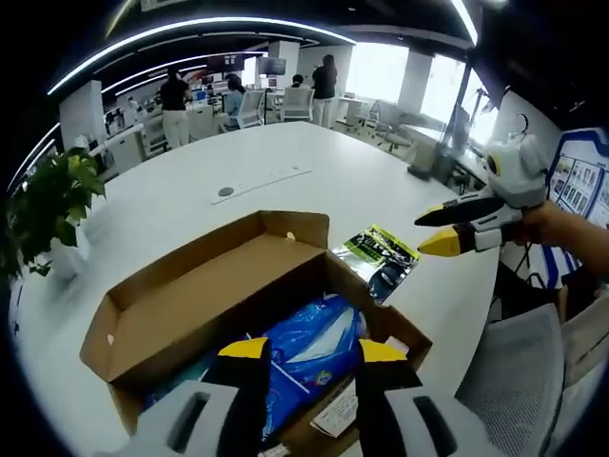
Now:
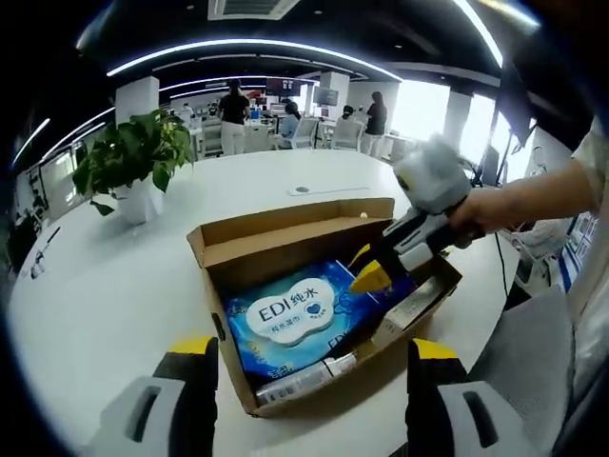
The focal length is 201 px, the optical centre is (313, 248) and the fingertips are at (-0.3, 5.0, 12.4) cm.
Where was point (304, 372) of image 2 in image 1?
out of view
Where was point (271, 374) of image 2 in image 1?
out of view
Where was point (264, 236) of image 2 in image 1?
[174, 290]
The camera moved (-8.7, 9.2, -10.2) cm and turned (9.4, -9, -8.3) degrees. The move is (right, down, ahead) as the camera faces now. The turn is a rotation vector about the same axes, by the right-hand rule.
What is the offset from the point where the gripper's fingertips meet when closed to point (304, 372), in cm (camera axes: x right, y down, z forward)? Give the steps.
Same point in image 1: out of view, so can't triangulate
Estimated depth ≈ 17.4 cm
Right of the camera ≈ -1.0 cm
Down from the camera ≈ 12.5 cm
Offset = (right, down, depth) - fingertips = (-1.0, 12.5, 17.4) - (-0.3, 5.0, 12.4) = (-0.7, 7.5, 5.0) cm
Between the fingers? no
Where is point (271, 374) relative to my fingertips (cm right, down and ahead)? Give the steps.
Same point in image 1: out of view, so can't triangulate
Estimated depth ≈ 16.8 cm
Right of the camera ≈ -4.2 cm
Down from the camera ≈ 12.6 cm
Offset = (right, down, depth) - fingertips = (-4.2, 12.6, 16.8) - (-0.3, 5.0, 12.4) = (-3.9, 7.6, 4.4) cm
Between the fingers? no
